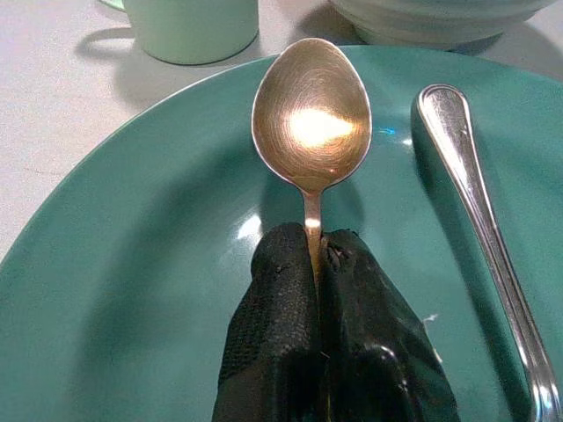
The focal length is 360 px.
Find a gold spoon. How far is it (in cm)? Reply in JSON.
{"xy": [310, 113], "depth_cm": 11.8}
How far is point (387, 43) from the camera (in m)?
0.158
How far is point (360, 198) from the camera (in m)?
0.139
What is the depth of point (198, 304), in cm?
11.7
